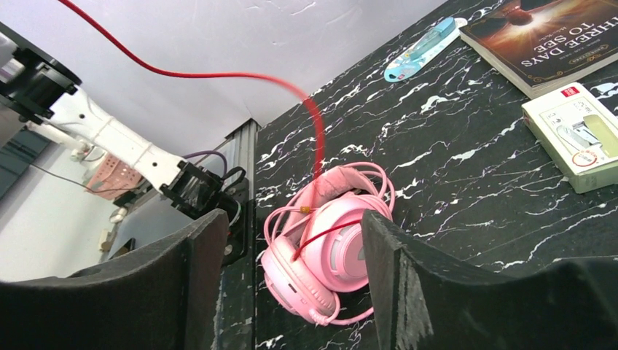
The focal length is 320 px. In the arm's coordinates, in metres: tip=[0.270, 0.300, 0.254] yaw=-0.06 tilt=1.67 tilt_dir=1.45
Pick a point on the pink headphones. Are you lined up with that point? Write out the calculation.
Pink headphones: at (305, 280)
Spot straight below the gripper: below the image
Error right in the image ≈ -0.094 m
Error up in the image ≈ 0.064 m
Image right, in the arm's axes = (cos(yaw), sin(yaw)) = (cos(-0.06), sin(-0.06)) = (0.998, -0.060)
Image up, in the arm's axes = (-sin(yaw), cos(yaw)) = (0.060, 0.998)
Move = error right × image right + error up × image up = -0.094 × (0.998, -0.060) + 0.064 × (0.060, 0.998) = (-0.090, 0.070) m
Target = tip + move = (0.270, 0.300) + (-0.090, 0.070) = (0.180, 0.370) m
Distance to move = √((-0.090)² + 0.070²) = 0.114 m
Lined up (within 0.02 m)? 0.114 ≥ 0.02, so no
